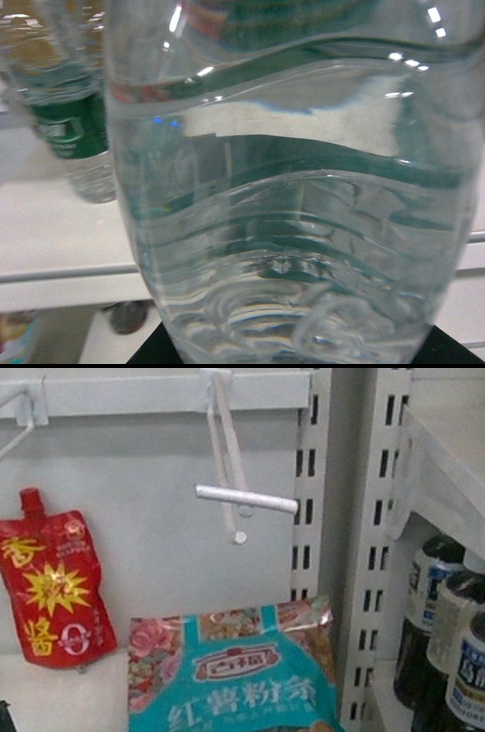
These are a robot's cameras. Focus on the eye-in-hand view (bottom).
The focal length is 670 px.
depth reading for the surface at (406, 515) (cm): 59.7
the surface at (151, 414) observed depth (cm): 57.2
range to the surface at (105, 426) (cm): 57.0
